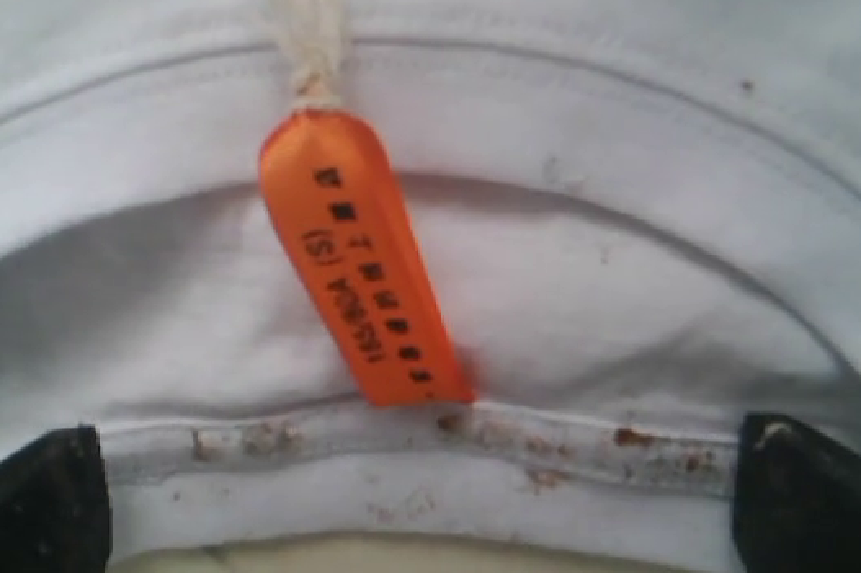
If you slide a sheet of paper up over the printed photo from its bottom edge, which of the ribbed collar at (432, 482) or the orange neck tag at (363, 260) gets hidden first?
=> The ribbed collar.
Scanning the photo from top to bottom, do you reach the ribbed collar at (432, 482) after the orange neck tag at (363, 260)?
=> Yes.
